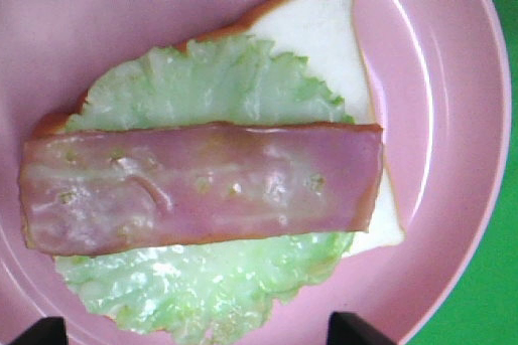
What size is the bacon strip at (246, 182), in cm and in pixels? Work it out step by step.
Real size ≈ 12.6 cm
Edge pixels: (20, 197), (380, 174)
Apparent size = √((380 - 20)² + (197 - 174)²) = 361 px
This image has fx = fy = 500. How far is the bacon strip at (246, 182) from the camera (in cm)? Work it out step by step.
Depth = focal length × real size / apparent size = 500 × 12.6 / 361 = 17.5 cm
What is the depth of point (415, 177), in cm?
21.1
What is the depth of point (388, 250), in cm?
22.4
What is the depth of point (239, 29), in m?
0.17
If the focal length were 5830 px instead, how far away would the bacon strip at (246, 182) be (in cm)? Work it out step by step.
Depth = focal length × real size / apparent size = 5830 × 12.6 / 361 = 203.5 cm
